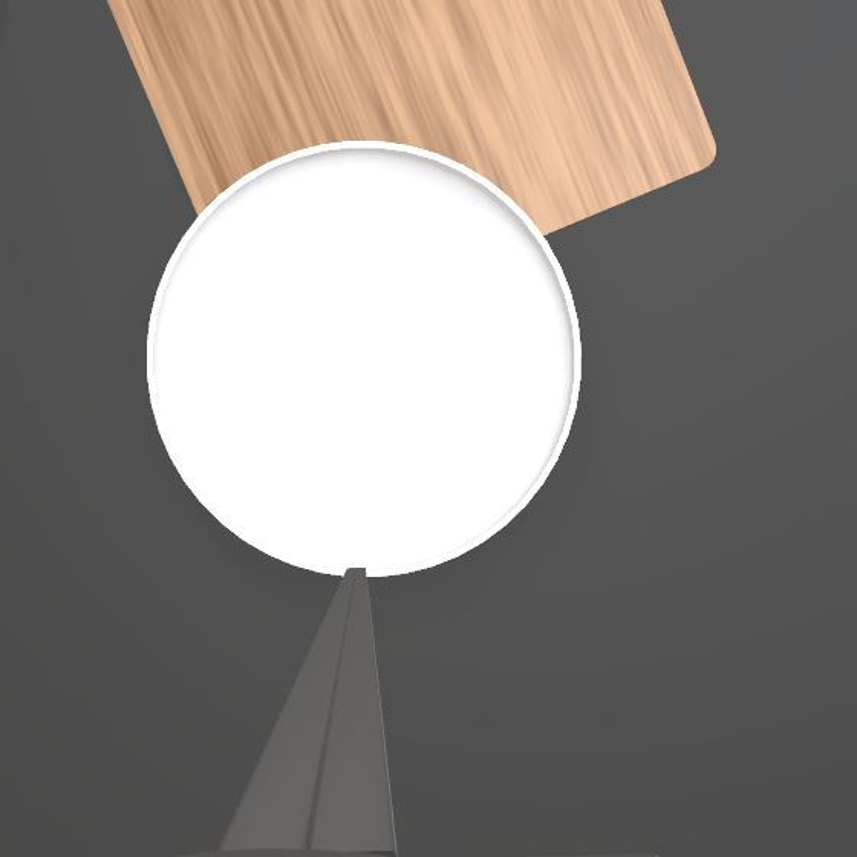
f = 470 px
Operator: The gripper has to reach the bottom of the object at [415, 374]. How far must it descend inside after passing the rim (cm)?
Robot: 1.3
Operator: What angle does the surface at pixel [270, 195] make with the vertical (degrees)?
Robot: 64
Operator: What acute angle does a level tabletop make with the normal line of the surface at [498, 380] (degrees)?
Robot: 90
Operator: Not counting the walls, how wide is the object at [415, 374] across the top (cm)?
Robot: 18.4
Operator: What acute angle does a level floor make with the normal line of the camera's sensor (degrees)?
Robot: 88
